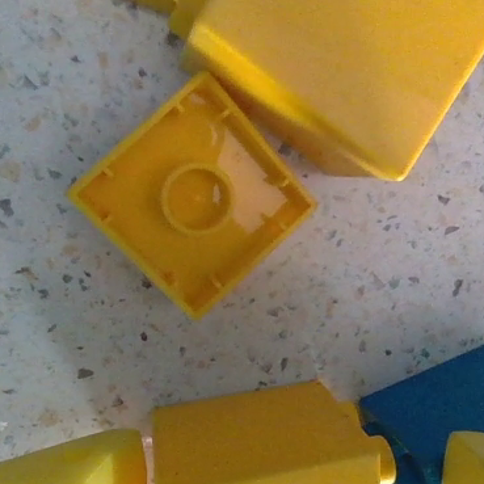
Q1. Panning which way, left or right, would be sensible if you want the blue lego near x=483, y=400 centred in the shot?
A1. Right

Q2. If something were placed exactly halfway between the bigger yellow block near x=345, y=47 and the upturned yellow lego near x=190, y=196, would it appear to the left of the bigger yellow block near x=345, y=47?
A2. Yes

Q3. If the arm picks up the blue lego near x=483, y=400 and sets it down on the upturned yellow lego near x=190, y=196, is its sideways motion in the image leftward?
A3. Yes

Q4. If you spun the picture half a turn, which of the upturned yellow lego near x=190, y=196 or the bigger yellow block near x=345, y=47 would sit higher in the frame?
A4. The upturned yellow lego

